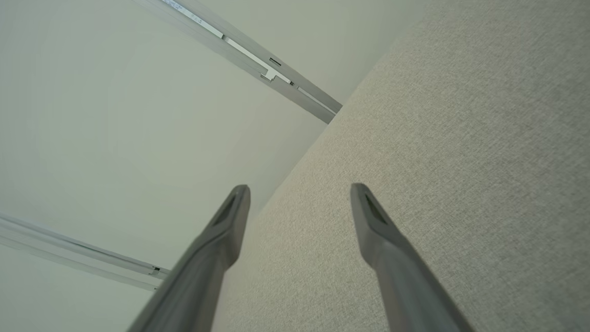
Taking depth into account, pixel column 341, row 312 and pixel column 270, row 43 are 661 mm apart.
Taking depth into account, pixel column 518, row 285 and pixel column 143, row 239 are 1194 mm apart.
Taking depth into account, pixel column 145, row 219 and pixel column 392, row 277 are 1111 mm apart.
From the viewpoint of this photo, pixel column 145, row 219 is 977 mm away.
The camera's distance to pixel column 341, row 312 comes out to 238 mm.
Between pixel column 270, row 43 and pixel column 392, row 277, the more distant from the lens is pixel column 270, row 43.
